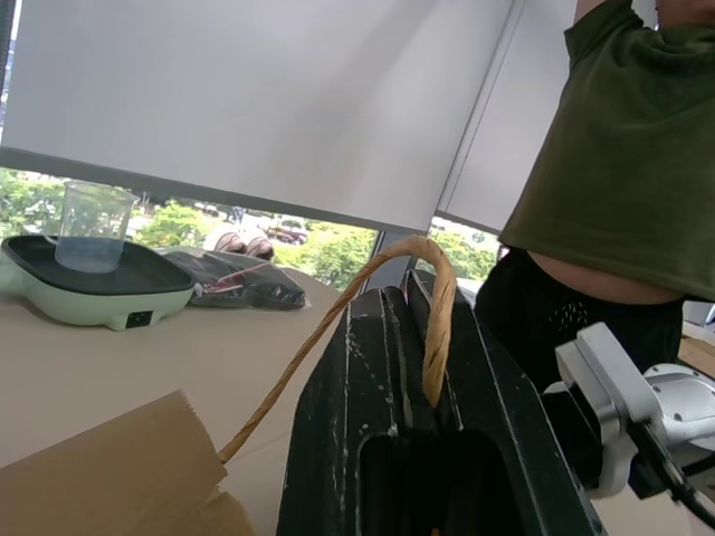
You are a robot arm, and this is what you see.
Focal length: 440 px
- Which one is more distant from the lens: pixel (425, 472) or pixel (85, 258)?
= pixel (85, 258)
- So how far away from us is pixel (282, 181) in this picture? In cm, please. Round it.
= 96
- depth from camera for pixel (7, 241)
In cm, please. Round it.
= 46
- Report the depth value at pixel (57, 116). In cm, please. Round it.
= 60
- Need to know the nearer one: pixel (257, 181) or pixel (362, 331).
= pixel (362, 331)
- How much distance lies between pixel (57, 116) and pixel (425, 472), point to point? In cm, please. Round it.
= 73
